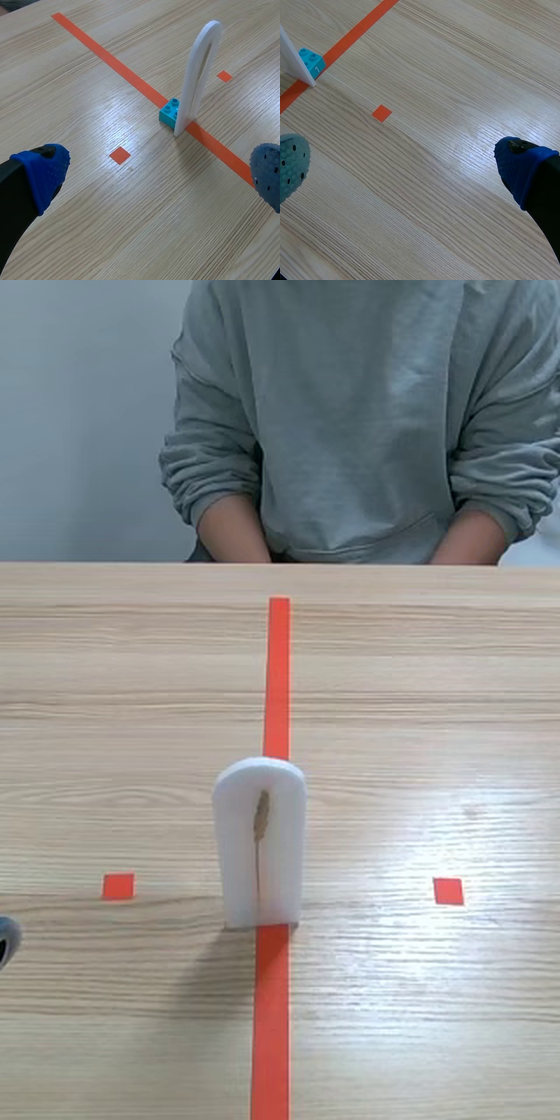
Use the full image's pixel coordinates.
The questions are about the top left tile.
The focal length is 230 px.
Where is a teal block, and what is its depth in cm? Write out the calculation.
Pixel: (170, 112)
Endpoints: (166, 125), (170, 99)
Size in pixels = √((170 - 166)² + (125 - 99)²) = 26 px
Physical size ≈ 3.5 cm
Depth = focal length × physical size / size in pixels = 230 × 3.5 / 26 = 31.0 cm
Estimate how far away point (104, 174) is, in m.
0.279
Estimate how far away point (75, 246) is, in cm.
23.9
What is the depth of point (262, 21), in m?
0.438
